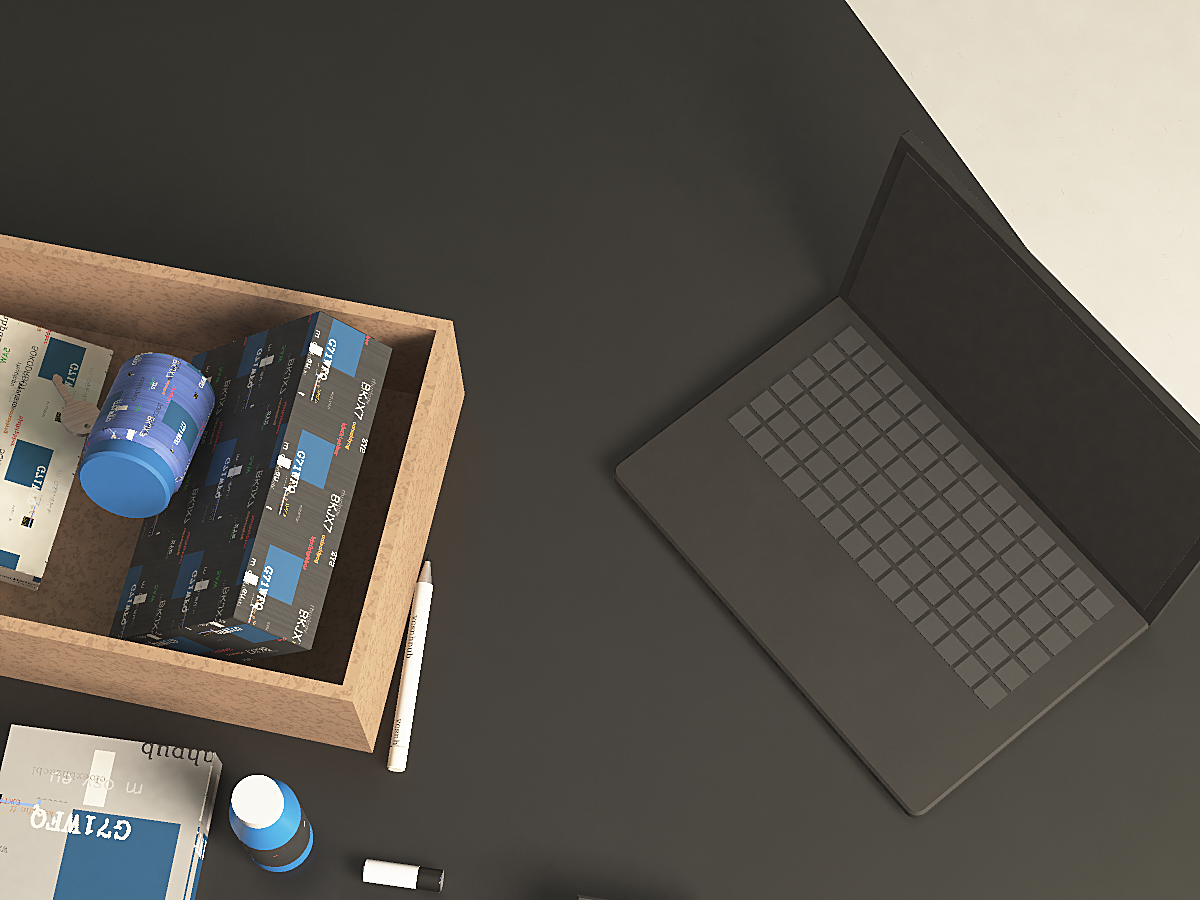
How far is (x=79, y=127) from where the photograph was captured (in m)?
1.82

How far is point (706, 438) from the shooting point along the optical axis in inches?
67.16

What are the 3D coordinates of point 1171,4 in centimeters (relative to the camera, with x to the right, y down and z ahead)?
(63.3, -49.4, 278.8)

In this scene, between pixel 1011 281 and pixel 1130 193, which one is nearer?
pixel 1011 281

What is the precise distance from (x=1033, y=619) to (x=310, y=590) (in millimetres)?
476

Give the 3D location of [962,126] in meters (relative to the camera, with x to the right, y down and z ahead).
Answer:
(0.394, -0.352, 2.735)

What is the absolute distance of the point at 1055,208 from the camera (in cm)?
269.6

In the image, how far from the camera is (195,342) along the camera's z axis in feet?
5.68

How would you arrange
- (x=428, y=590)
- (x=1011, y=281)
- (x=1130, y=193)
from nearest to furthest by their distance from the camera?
(x=1011, y=281)
(x=428, y=590)
(x=1130, y=193)

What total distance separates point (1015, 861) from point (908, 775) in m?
0.09

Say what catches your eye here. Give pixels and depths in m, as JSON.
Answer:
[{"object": "jar", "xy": [145, 435], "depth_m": 1.566}, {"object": "bottle", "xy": [270, 823], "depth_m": 1.526}]

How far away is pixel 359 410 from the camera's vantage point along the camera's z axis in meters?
1.59

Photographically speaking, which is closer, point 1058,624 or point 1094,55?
point 1058,624

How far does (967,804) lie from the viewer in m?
1.62

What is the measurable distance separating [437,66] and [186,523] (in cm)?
42.1

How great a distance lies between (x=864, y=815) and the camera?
1620mm

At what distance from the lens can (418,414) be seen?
1.60m

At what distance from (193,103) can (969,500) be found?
0.63 m
